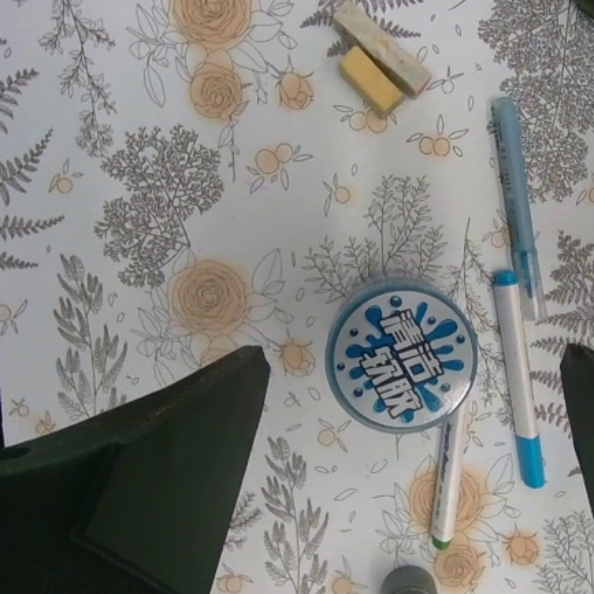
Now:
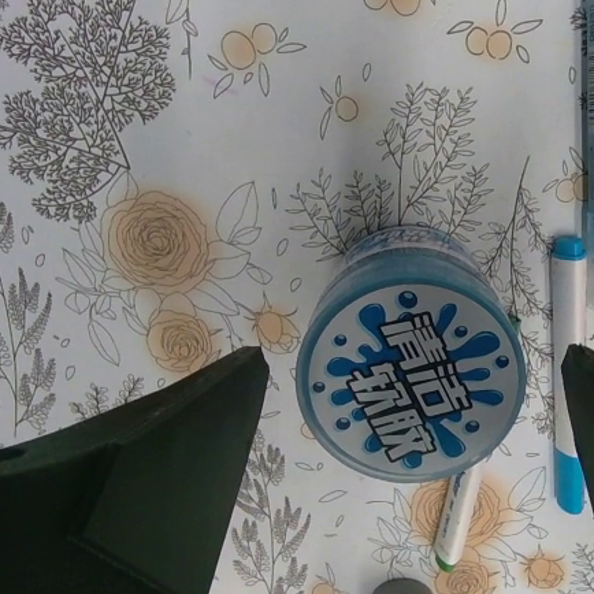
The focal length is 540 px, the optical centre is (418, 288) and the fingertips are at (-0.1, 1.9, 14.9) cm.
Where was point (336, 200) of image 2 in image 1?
[337, 258]
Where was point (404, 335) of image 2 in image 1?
[395, 326]
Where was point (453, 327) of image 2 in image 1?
[426, 318]
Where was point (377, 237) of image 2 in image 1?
[368, 280]
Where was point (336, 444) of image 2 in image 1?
[354, 408]
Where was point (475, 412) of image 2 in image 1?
[446, 377]
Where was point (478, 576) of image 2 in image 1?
[469, 558]
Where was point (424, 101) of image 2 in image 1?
[395, 186]
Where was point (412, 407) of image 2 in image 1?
[404, 376]
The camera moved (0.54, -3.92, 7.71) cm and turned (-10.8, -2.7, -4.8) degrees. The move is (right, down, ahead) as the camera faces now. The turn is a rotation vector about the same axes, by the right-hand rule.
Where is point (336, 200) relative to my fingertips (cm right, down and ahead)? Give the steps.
Match in image 1: (337, 258)
Lens distortion: small
Without the rotation = (337, 258) rotated by (10.8, 2.7, 4.8) degrees = (368, 148)
Shift in y = 148 - 200 = -52 px
Pixels from centre = 148 - 288 = -140 px
Depth = (focal length * move down - pixels from centre * move ahead) / shift = (540 * (-3.92) - (-140) * 7.71) / (-52) = (-2116.8 - (-1079.4)) / (-52) = -1037.4 / (-52) = 20.0 cm
Right of the camera = (x - centre x) * depth / focal length = (336 - 418) * 20.0 / 540 = -3.0 cm
Down from the camera = (y - centre y) * depth / focal length = (200 - 288) * 20.0 / 540 = -3.3 cm
Offset = (right, down, depth) - fingertips = (-3.0, -3.3, 20.0) - (-0.1, 1.9, 14.9) = (-2.9, -5.2, 5.1) cm
Between the fingers? no
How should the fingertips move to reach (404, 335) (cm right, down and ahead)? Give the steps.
Match in image 1: (395, 326)
Lens distortion: small
Without the rotation = (395, 326) rotated by (10.8, 2.7, 4.8) degrees = (422, 223)
Shift in y = 223 - 335 = -112 px
Pixels from centre = 223 - 288 = -65 px
Depth = (focal length * move down - pixels from centre * move ahead) / shift = (540 * (-3.92) - (-65) * 7.71) / (-112) = (-2116.8 - (-501.15)) / (-112) = -1615.65 / (-112) = 14.4 cm
Right of the camera = (x - centre x) * depth / focal length = (404 - 418) * 14.4 / 540 = -0.4 cm
Down from the camera = (y - centre y) * depth / focal length = (335 - 288) * 14.4 / 540 = 1.3 cm
Offset = (right, down, depth) - fingertips = (-0.4, 1.3, 14.4) - (-0.1, 1.9, 14.9) = (-0.3, -0.6, -0.5) cm
Between the fingers? yes
